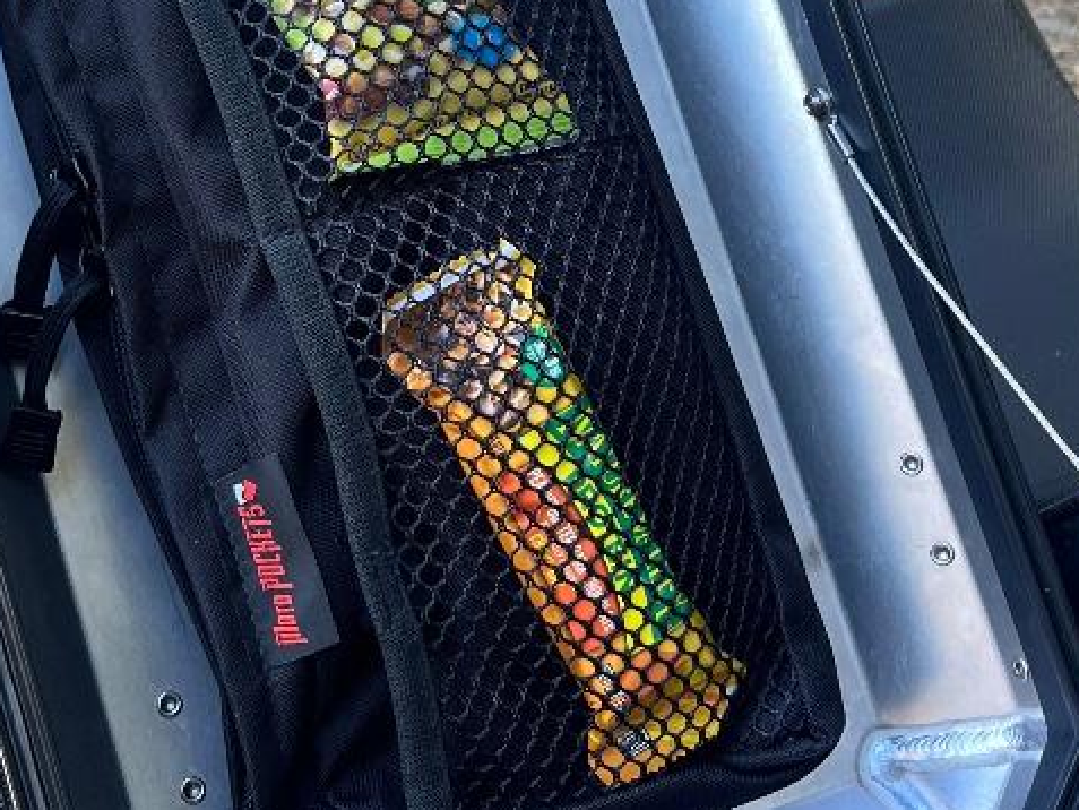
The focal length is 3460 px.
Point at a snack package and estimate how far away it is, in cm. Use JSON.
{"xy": [562, 512], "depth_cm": 89.7}
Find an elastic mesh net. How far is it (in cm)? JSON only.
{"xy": [473, 211], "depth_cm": 91.2}
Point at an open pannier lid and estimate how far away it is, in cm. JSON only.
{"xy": [736, 179], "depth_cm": 98.5}
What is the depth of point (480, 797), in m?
0.888
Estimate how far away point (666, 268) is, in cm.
93.8
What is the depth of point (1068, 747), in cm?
90.2
